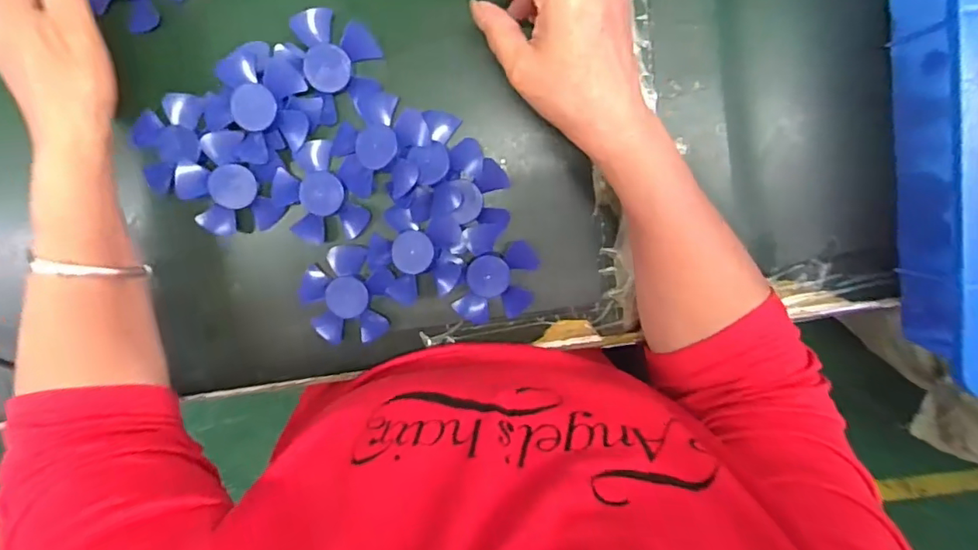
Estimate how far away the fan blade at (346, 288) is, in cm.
40.3
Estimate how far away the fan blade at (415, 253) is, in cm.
39.0
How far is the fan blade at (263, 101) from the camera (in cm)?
37.5
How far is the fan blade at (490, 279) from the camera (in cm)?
39.1
